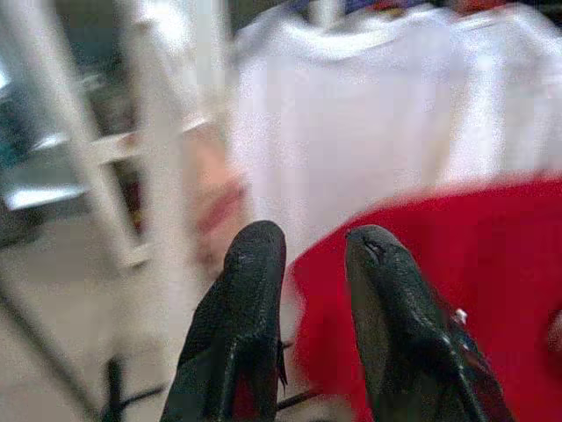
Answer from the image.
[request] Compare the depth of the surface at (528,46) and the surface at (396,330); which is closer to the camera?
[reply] The nearer one is the surface at (396,330).
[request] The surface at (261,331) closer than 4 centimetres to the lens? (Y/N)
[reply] N.
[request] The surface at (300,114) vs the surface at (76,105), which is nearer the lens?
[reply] The surface at (300,114) is nearer the lens.
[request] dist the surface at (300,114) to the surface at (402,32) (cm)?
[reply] 17.1 centimetres or so.
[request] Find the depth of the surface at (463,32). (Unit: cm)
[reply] Somewhere near 39.8 centimetres.
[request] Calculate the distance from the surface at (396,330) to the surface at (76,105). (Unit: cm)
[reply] 97.4 centimetres or so.
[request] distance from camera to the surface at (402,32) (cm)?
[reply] The depth is 42.0 centimetres.
